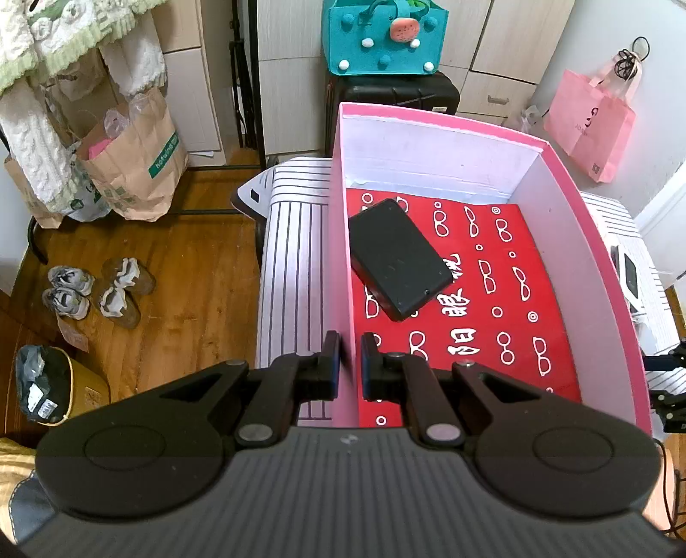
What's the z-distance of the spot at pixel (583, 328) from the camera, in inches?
8.6 inches, roughly.
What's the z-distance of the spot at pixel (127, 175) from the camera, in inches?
28.0 inches, roughly.
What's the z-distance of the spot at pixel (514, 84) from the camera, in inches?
37.8 inches, roughly.
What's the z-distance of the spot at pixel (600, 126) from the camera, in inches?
26.4 inches, roughly.
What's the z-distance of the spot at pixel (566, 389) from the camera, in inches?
8.4 inches, roughly.
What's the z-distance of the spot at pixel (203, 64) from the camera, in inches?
32.2 inches, roughly.
